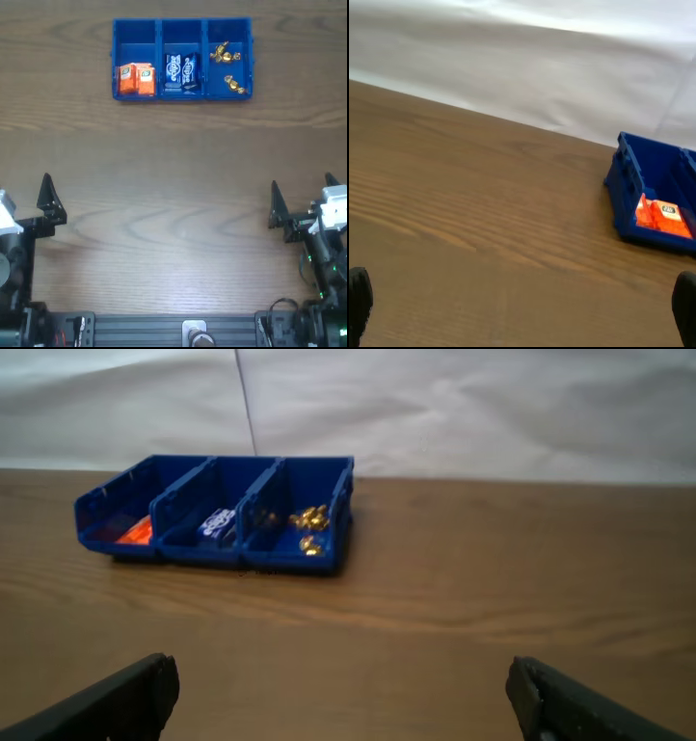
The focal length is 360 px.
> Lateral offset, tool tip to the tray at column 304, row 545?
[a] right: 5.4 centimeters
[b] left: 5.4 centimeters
b
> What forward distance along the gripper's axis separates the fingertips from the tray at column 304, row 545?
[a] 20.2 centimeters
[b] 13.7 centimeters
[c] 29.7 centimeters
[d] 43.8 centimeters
c
